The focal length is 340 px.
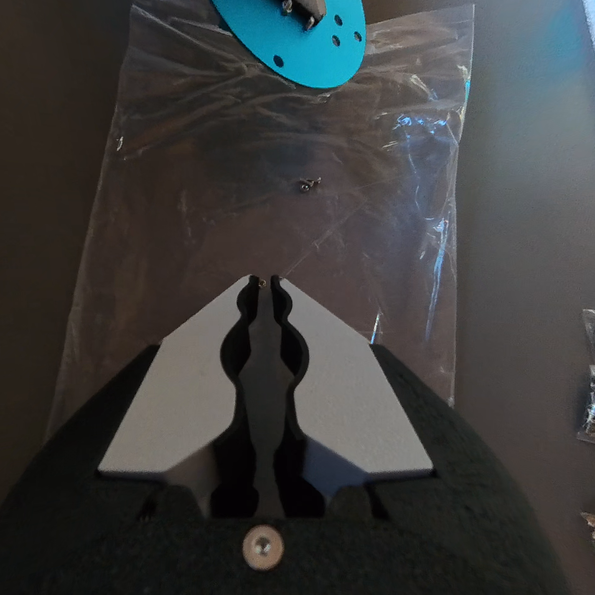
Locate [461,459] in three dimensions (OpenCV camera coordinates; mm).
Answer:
(31, 32, 67)

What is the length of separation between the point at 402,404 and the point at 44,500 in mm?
73

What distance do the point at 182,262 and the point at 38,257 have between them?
0.062m

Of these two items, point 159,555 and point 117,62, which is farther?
point 117,62

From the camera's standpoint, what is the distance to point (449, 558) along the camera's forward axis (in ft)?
0.159

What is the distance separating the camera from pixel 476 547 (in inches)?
2.11

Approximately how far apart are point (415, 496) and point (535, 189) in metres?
0.205

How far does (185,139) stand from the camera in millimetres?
167

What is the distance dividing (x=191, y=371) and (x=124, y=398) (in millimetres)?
17

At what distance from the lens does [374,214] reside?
0.589ft

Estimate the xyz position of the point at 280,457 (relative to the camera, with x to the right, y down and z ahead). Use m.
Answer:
(-0.008, 0.070, 0.142)

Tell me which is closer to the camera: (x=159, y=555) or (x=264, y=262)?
(x=159, y=555)

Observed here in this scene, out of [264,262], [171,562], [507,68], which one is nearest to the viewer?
[171,562]

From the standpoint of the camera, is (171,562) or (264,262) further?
(264,262)

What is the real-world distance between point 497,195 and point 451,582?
0.652 ft

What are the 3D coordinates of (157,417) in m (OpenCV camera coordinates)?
(-0.031, 0.027, 0.070)

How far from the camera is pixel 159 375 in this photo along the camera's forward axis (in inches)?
3.22

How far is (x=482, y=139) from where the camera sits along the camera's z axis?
0.672 ft

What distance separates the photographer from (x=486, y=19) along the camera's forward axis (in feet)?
0.744

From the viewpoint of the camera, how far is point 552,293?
191 mm

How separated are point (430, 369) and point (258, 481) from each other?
95mm

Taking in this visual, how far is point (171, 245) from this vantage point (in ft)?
0.504

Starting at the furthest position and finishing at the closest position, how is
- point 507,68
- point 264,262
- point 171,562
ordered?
point 507,68
point 264,262
point 171,562
